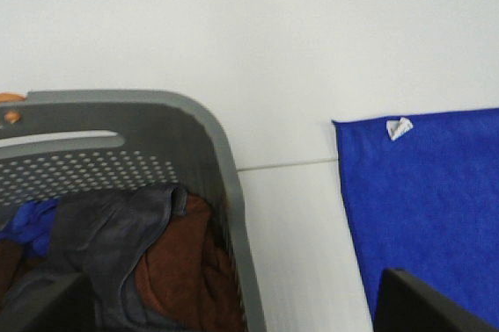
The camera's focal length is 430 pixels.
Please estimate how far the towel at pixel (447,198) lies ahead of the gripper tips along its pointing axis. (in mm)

approx. 300mm

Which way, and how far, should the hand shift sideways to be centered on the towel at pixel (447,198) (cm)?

21.7cm right

